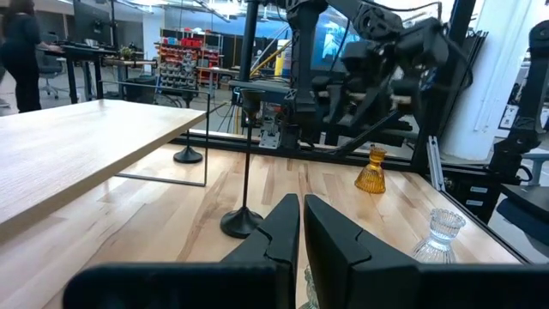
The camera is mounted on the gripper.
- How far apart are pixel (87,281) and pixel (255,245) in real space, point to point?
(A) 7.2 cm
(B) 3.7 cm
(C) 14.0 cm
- B
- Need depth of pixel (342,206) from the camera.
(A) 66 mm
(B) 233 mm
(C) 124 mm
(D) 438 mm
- D
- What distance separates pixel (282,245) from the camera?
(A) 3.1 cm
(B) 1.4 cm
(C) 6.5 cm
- C
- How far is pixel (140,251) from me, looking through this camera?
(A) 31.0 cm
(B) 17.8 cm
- A
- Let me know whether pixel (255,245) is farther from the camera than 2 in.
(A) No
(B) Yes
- B
